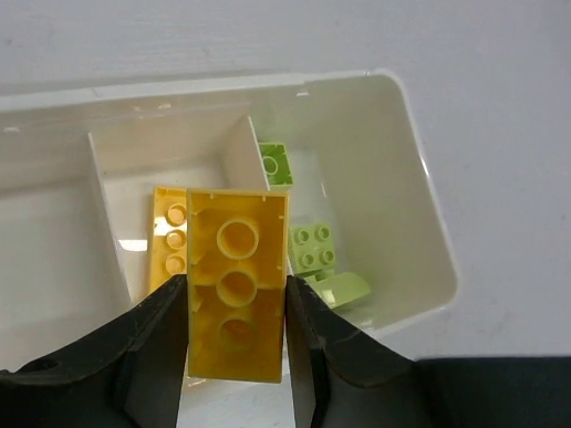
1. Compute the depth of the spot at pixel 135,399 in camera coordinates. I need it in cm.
roughly 7.5 cm
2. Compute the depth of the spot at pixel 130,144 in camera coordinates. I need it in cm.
roughly 23.4 cm
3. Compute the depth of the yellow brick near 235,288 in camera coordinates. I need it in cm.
roughly 13.1 cm
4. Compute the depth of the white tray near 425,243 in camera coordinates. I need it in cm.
roughly 26.0 cm
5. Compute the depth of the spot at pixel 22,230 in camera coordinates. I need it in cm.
roughly 24.0 cm
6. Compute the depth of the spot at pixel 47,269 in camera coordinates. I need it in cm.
roughly 24.0 cm
